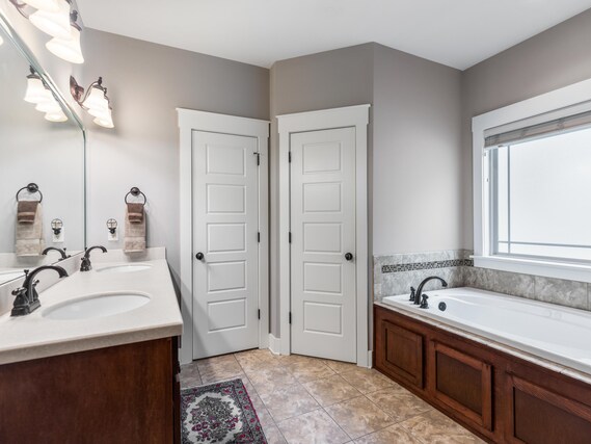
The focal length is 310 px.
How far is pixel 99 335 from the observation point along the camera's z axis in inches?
36.8

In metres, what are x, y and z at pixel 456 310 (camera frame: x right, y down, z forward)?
(1.38, 0.76, 2.59)

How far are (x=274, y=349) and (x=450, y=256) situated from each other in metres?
1.91

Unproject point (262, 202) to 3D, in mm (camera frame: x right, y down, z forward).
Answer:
(-316, -188, 2924)

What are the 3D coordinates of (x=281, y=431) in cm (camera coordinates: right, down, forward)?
(-8, 123, 179)

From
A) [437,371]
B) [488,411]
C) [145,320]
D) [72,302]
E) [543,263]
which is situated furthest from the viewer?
[543,263]

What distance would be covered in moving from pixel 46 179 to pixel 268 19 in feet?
5.97

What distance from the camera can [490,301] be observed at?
254cm

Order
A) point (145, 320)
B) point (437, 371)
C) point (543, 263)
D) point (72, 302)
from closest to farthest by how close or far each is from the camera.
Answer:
point (145, 320) → point (72, 302) → point (437, 371) → point (543, 263)

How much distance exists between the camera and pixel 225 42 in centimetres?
258

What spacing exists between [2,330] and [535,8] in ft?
11.2

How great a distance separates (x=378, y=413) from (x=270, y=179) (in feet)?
6.76

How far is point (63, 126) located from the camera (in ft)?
6.19

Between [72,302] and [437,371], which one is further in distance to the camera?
[437,371]

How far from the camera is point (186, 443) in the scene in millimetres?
1695

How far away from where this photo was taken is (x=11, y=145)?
1.29 meters

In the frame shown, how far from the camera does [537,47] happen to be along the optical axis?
2.43 meters

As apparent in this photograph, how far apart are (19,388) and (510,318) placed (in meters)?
2.94

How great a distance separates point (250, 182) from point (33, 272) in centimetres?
190

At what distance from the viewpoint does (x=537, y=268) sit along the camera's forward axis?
243cm

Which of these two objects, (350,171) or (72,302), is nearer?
(72,302)

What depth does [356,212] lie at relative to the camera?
8.53 feet

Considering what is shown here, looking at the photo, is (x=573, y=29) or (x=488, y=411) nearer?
(x=488, y=411)
